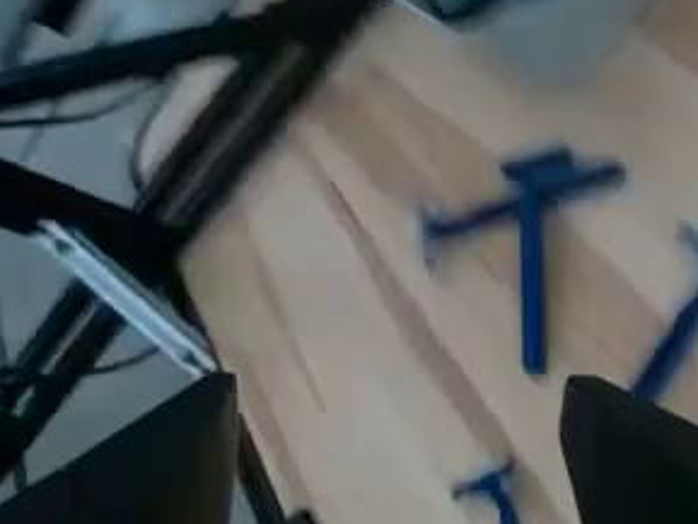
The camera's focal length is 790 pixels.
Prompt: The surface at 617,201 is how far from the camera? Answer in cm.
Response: 37.8 cm

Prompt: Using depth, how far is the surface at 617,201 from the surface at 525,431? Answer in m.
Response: 0.118 m

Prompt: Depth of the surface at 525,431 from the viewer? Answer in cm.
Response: 37.3 cm

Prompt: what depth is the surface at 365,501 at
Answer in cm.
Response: 42.2 cm

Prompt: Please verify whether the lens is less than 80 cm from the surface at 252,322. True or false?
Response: True

